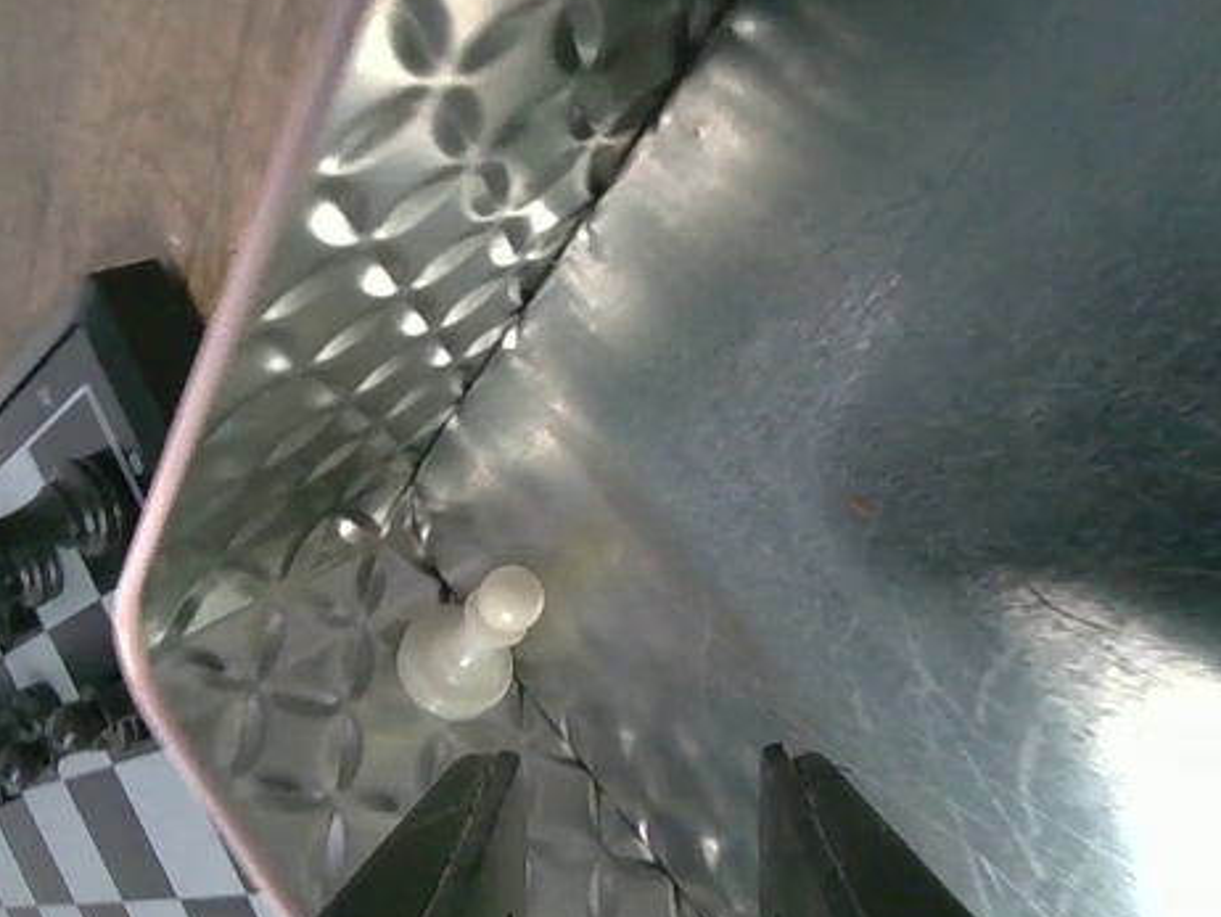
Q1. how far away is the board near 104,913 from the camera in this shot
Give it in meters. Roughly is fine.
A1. Looks like 0.25 meters.

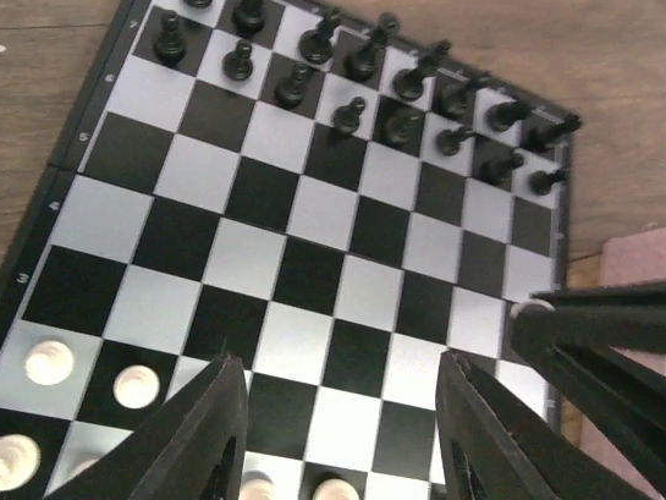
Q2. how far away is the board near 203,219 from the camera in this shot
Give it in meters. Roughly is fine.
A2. Looks like 0.22 meters.

